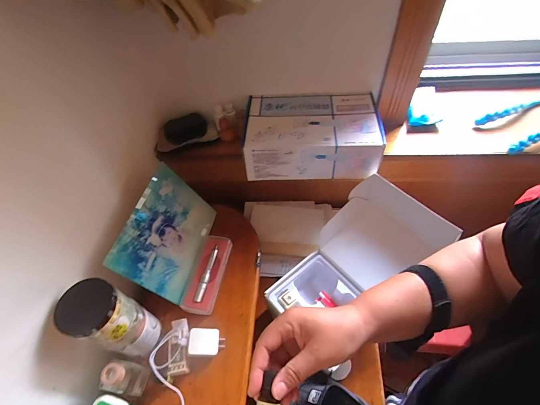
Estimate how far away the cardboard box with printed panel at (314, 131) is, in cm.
71.8
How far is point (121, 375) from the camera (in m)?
0.488
